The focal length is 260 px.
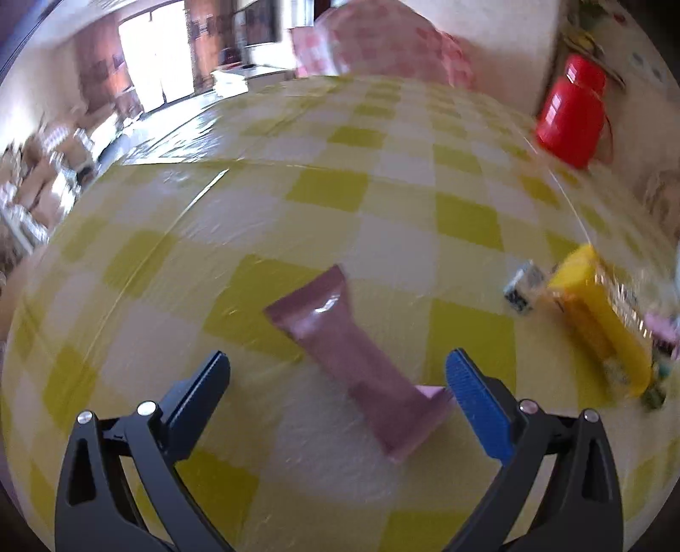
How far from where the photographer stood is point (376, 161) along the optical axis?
0.24 m

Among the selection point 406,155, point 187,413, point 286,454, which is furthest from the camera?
point 406,155

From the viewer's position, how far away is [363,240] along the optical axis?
0.17 meters

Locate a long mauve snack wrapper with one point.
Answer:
(352, 356)

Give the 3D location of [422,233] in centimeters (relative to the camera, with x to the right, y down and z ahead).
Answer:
(5.9, -3.2, 17.9)

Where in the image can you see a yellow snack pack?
(599, 314)

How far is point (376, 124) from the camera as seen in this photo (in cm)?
30.2

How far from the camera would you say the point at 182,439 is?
0.06 m

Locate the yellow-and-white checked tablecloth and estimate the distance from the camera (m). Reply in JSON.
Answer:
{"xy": [383, 178], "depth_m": 0.219}

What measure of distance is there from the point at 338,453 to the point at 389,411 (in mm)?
30

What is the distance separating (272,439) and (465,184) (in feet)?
0.85

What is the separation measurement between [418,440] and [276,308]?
0.288ft

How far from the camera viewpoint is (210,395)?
8.9 cm

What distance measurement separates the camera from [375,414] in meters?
0.10

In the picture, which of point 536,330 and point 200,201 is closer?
point 536,330

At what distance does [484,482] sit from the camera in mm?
84

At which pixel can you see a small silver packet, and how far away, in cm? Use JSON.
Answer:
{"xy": [522, 288], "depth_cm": 13.8}

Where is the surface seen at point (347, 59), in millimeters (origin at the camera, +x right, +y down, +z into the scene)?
(31, -823, 726)

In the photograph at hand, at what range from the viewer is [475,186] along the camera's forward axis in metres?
0.23

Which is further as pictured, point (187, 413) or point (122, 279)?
point (122, 279)

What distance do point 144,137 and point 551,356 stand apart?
396.1 cm
